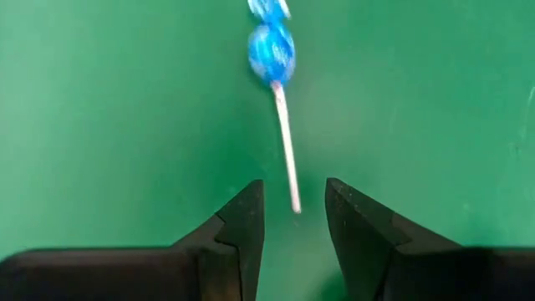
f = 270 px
The camera sees the blue lollipop at (271, 51) at a depth of 11 cm.
In its own frame, the gripper should go toward the blue lollipop at (271, 51) by 1 cm to the left and 5 cm up.
